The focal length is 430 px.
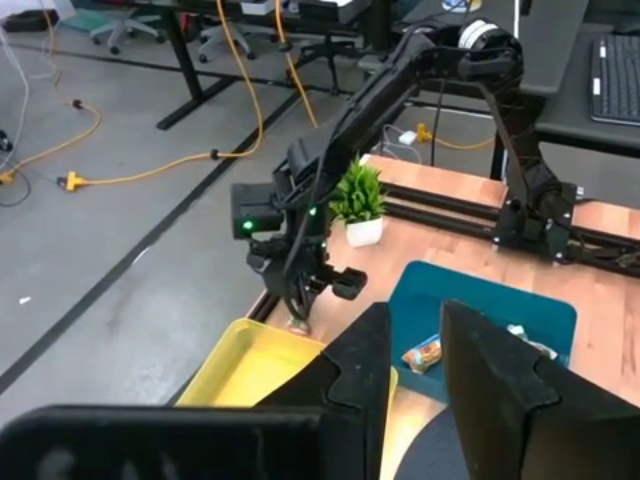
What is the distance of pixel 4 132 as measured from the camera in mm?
3141

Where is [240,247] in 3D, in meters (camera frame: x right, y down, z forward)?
(-0.374, 0.037, 2.129)

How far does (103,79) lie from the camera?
3.794 metres

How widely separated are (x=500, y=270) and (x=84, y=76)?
4.155 m

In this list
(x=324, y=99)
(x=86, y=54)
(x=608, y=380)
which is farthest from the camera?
(x=86, y=54)

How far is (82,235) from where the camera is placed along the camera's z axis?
235.7 cm

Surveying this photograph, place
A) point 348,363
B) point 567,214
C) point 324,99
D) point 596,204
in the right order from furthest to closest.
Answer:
point 324,99 → point 596,204 → point 567,214 → point 348,363

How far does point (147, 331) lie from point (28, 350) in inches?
18.88

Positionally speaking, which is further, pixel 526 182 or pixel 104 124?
pixel 104 124

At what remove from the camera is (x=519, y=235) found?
72.9 centimetres

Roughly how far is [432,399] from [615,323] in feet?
1.027

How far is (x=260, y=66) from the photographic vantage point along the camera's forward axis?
11.932 feet

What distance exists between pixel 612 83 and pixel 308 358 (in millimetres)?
933

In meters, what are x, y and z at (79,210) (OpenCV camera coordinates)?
(-1.316, -0.164, 2.514)

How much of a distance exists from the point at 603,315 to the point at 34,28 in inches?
230.31

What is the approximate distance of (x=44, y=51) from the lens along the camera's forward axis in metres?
4.356

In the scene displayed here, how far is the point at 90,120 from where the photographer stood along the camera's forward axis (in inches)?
128.87

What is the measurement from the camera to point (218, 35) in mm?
4101

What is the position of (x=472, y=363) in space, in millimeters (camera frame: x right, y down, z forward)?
(28, 23, 77)

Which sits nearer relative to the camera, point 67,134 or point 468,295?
point 468,295

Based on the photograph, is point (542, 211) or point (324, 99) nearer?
point (542, 211)

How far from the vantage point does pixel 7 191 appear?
107.49 inches

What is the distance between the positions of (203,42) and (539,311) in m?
4.215
